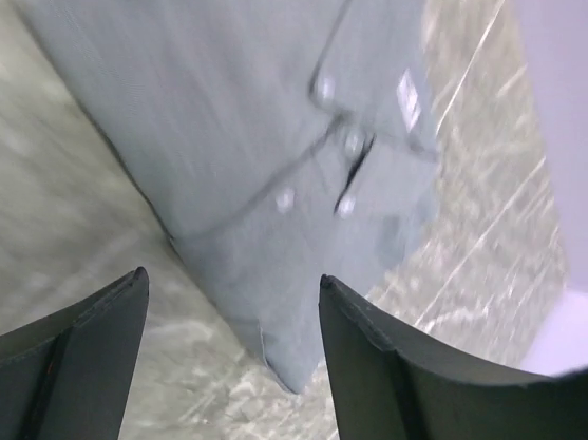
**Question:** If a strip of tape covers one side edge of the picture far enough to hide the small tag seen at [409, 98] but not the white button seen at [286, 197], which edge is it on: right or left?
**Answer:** Right.

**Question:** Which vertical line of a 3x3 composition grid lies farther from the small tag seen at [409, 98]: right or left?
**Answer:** Left.

